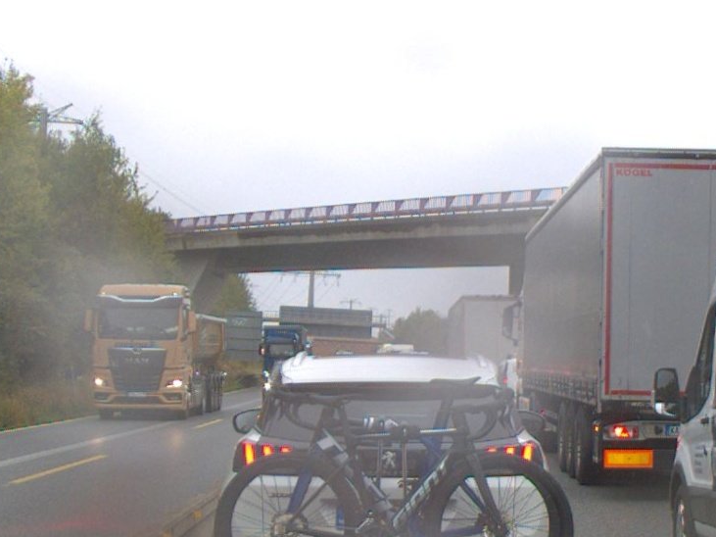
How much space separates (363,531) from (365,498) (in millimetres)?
324

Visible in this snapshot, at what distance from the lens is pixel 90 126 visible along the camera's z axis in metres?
69.3

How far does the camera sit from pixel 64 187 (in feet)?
229

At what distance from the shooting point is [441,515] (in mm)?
7193

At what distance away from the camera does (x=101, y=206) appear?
68.5 meters

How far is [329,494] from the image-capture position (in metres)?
7.51

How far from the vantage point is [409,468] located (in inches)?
294

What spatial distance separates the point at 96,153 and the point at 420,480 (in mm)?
63260

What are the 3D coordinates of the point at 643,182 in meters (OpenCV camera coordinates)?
(3.33, -0.96, 18.39)

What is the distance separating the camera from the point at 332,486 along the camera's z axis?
24.7ft

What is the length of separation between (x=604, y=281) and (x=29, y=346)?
113 feet

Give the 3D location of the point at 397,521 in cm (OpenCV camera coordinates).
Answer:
(18, 113, 736)

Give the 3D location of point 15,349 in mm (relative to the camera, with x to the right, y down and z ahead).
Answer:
(-10604, 2415, 49923)

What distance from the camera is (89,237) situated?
68971 millimetres

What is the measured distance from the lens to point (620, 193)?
59.7 feet
